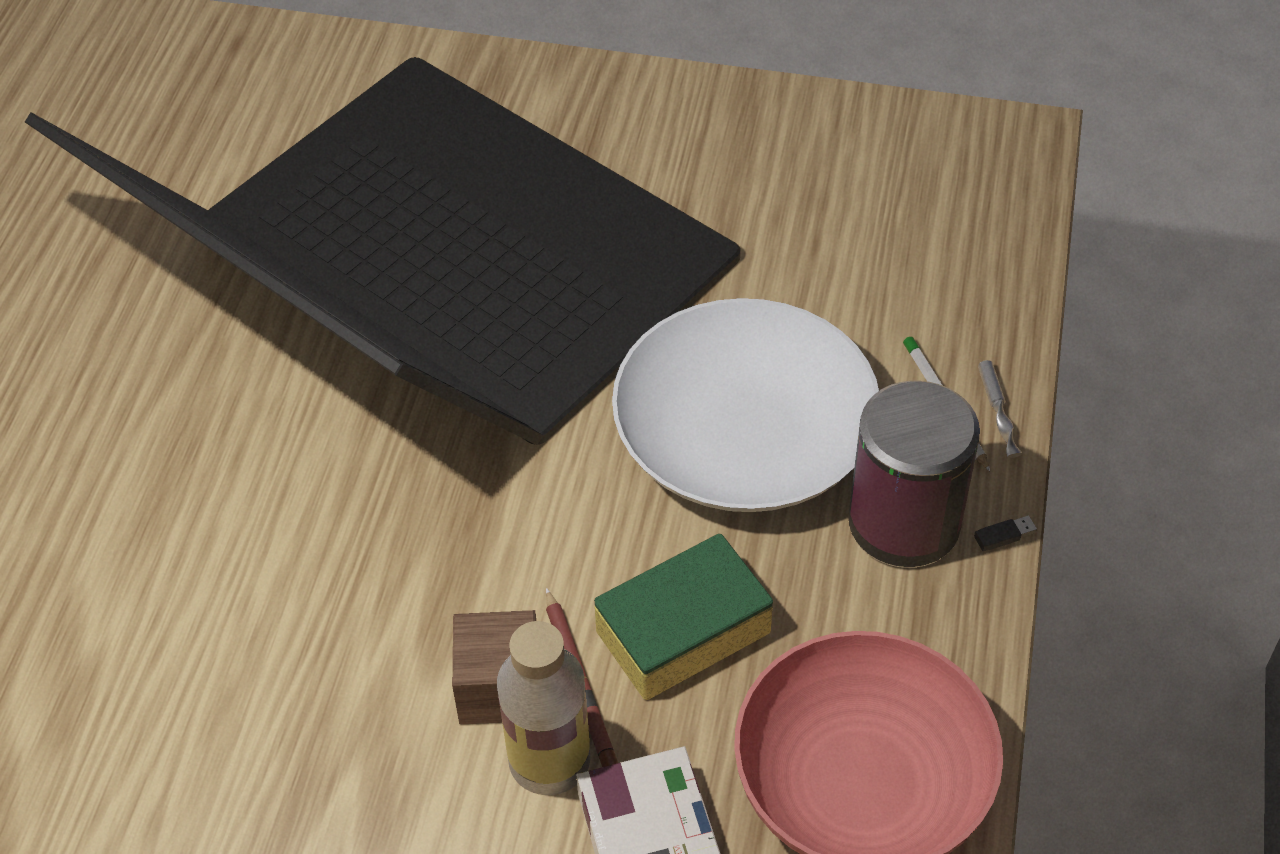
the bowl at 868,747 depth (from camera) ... 1.17 meters
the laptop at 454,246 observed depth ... 1.42 meters
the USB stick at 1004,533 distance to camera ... 1.26 meters
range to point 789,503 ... 1.24 meters
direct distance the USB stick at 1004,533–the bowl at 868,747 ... 0.18 meters
